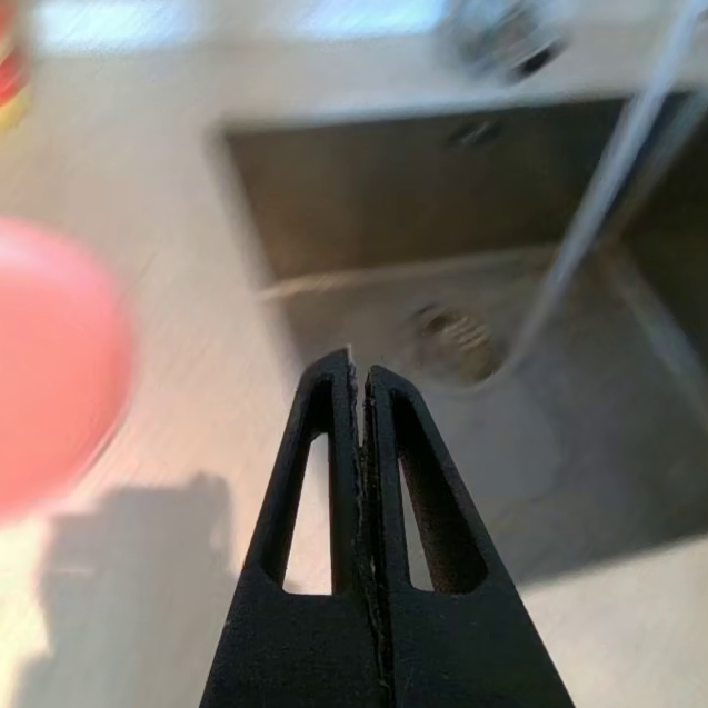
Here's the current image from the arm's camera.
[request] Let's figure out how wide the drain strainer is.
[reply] 3.6 in.
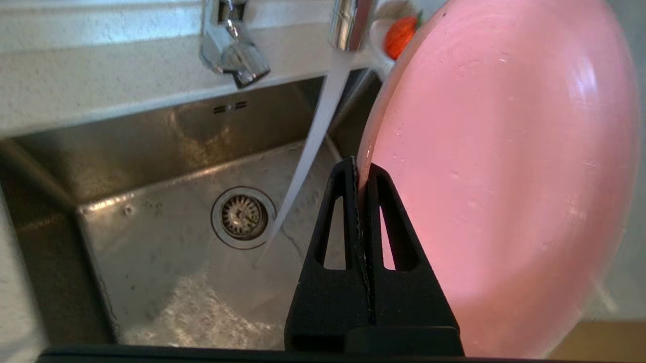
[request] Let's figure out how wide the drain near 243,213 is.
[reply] 4.0 in.
